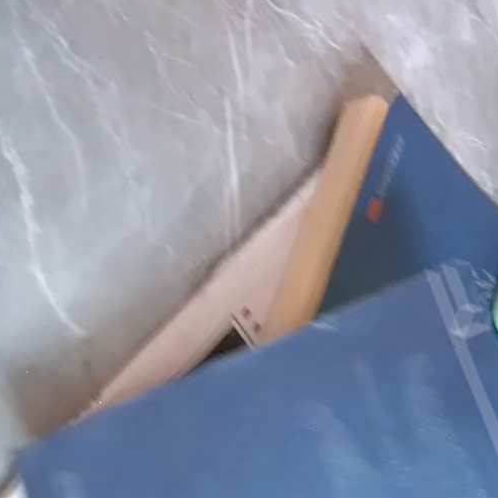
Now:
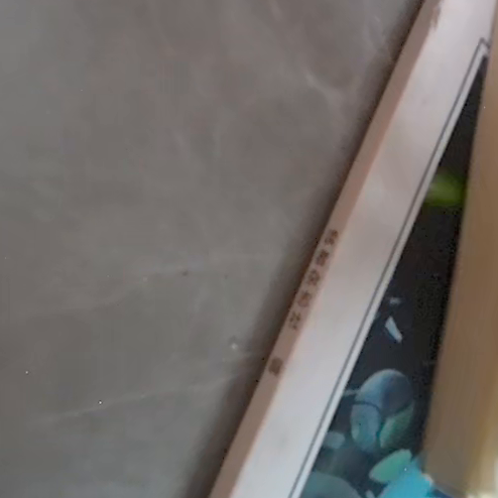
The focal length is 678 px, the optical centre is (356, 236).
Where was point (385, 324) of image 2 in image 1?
out of view
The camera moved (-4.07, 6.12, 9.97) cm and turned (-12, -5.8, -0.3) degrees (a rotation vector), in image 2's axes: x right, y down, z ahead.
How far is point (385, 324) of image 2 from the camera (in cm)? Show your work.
Match in image 1: out of view, so can't triangulate
Estimated depth ≈ 12.4 cm
